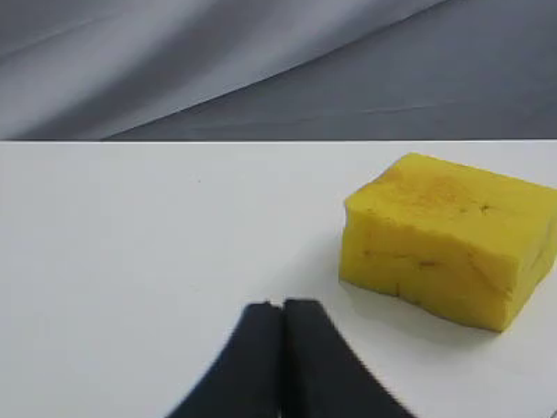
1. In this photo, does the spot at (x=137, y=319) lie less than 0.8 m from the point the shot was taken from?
yep
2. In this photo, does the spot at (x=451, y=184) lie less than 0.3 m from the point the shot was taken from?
nope
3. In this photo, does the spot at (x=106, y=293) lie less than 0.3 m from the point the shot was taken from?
nope
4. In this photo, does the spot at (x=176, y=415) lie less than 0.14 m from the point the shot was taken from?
yep
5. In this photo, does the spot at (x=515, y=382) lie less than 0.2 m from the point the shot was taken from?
nope
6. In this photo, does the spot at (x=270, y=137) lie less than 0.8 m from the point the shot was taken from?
nope
